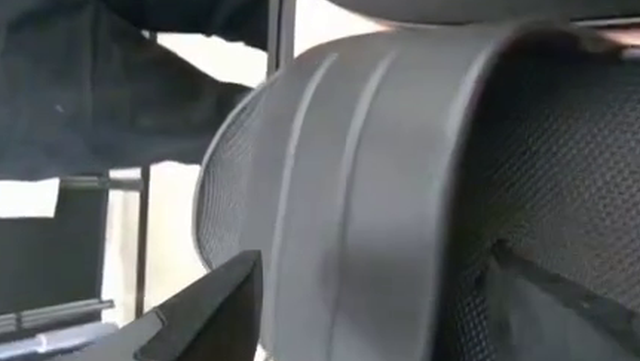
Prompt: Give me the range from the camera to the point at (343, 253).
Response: 12 cm

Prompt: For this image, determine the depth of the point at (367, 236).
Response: 11 cm

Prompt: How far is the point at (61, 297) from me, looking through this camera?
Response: 204 cm

